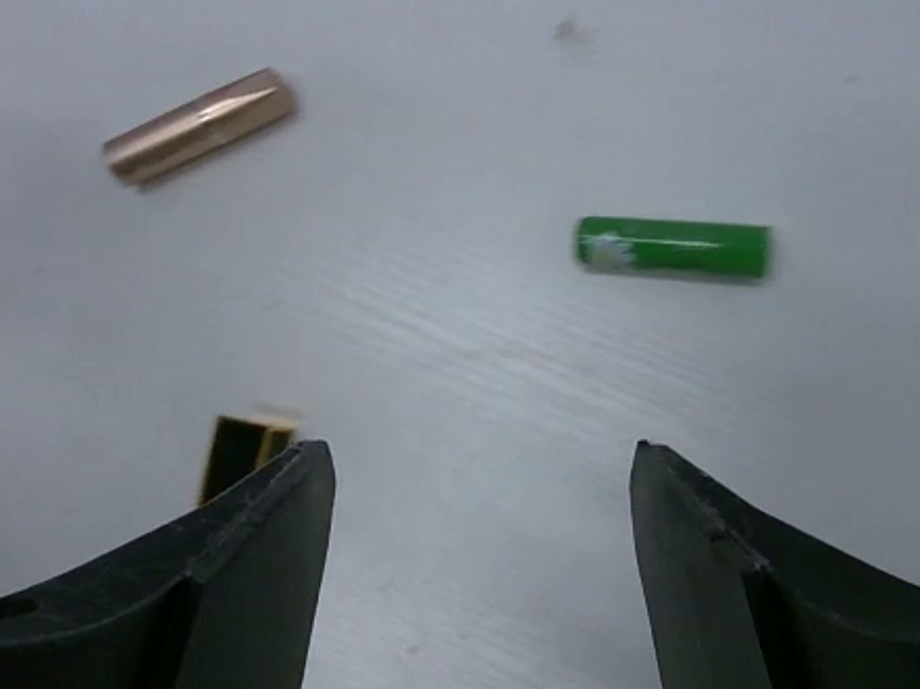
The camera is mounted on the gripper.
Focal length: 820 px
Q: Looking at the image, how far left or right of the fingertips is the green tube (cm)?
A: right 6.7
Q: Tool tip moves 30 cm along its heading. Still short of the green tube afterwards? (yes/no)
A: no
